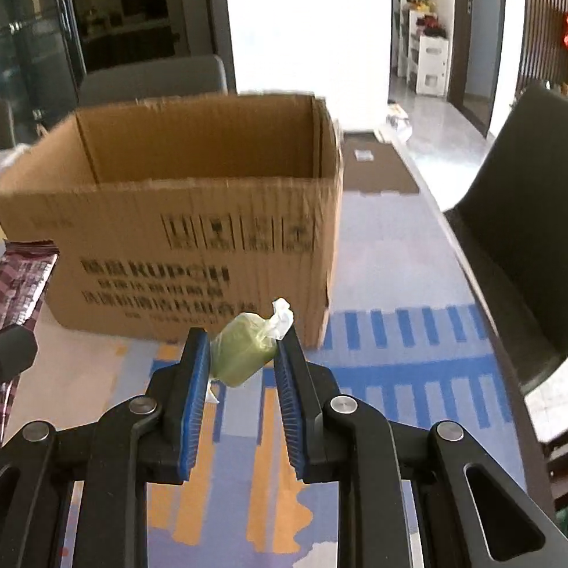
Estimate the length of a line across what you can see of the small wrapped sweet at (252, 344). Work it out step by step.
Actual span ~ 1.9 cm
Endpoints: (232, 319), (267, 363)
Apparent span = sqrt((267 - 232)**2 + (363 - 319)**2) = 56 px
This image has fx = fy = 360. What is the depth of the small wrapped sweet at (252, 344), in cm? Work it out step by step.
Distance from the camera = focal length * actual span / apparent span = 360 * 1.9 / 56 = 12.2 cm
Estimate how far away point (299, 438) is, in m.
0.07
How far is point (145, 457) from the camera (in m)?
0.06
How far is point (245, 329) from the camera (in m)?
0.11
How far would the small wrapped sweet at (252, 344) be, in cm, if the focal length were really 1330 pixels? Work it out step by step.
Distance from the camera = focal length * actual span / apparent span = 1330 * 1.9 / 56 = 45.1 cm
